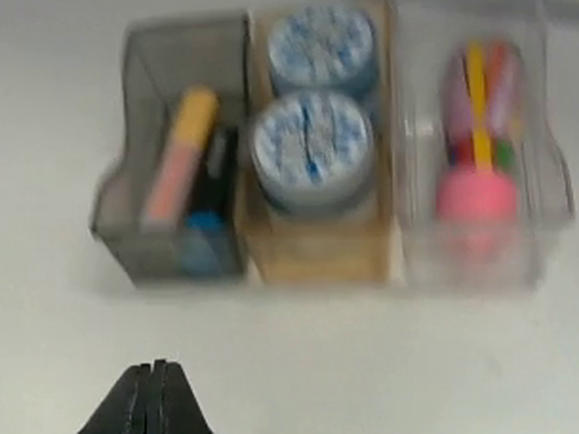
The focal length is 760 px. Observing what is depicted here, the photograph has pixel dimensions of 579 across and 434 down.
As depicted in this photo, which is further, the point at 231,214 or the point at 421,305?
the point at 231,214

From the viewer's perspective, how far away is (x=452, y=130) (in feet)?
1.431

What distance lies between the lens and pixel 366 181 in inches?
15.94

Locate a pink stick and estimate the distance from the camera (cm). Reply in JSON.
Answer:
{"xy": [480, 187], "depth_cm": 40.7}

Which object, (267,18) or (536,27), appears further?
(536,27)

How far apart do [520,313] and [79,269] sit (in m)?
0.261

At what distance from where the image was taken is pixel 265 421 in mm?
396

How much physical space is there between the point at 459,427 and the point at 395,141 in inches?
6.32

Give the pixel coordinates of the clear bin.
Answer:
[539, 187]

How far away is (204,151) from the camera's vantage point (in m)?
0.490

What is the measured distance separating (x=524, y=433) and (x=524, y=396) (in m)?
0.019

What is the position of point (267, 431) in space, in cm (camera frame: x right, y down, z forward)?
(-1.1, 11.3, 39.3)

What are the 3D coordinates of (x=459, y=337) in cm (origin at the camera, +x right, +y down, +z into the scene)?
(8.9, 6.4, 40.9)

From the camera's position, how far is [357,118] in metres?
0.407

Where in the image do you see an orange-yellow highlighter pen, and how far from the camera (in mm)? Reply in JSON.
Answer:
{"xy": [181, 153], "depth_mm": 483}

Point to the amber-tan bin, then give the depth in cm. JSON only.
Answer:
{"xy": [320, 240], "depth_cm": 40.0}

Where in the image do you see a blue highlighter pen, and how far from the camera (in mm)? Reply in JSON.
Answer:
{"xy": [206, 204], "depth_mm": 464}

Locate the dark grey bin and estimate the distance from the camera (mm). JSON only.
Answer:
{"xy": [141, 109], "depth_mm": 491}

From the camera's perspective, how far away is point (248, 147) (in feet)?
1.436

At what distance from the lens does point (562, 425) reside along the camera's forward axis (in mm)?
377

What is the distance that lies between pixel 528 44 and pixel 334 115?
0.175m

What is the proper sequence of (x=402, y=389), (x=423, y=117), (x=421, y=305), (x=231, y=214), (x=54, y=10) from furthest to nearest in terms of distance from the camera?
1. (x=54, y=10)
2. (x=423, y=117)
3. (x=231, y=214)
4. (x=421, y=305)
5. (x=402, y=389)

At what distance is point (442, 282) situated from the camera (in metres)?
0.429
